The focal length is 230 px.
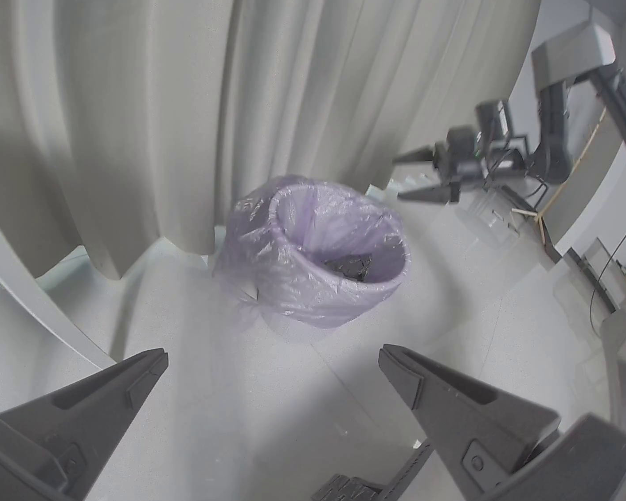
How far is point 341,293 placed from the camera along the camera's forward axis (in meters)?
0.267

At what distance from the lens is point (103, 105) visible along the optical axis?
0.191m

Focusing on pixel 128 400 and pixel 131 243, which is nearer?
pixel 128 400

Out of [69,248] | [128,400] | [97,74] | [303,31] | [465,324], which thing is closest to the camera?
[128,400]

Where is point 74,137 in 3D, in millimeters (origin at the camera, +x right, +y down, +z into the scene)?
(-293, -142, 168)

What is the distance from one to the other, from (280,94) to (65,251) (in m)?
0.557

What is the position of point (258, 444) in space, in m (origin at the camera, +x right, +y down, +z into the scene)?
(-0.072, 0.315, 0.300)

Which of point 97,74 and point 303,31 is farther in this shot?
point 303,31

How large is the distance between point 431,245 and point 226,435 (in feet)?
2.899

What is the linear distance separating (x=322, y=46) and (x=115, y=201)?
478 millimetres

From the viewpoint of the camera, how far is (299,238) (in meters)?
0.434

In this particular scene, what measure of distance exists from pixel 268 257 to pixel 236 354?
229 millimetres

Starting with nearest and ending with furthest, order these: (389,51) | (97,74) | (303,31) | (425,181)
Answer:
(97,74), (303,31), (389,51), (425,181)

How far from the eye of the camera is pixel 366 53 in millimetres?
446

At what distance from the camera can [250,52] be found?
11.25 inches

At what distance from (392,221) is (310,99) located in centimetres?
29.2

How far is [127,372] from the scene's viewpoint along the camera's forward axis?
0.059m

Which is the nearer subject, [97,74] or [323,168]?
[97,74]

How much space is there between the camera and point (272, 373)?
389 millimetres

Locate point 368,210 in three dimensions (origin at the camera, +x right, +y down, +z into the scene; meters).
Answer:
(0.105, -0.073, 0.427)

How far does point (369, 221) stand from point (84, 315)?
0.590m

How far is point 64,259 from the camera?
1.084 feet

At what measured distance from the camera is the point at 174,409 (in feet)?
0.936
